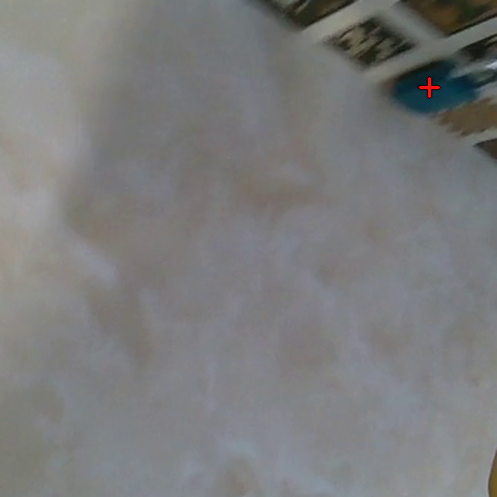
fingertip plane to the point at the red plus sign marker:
16.3 centimeters
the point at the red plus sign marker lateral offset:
8.9 centimeters to the right
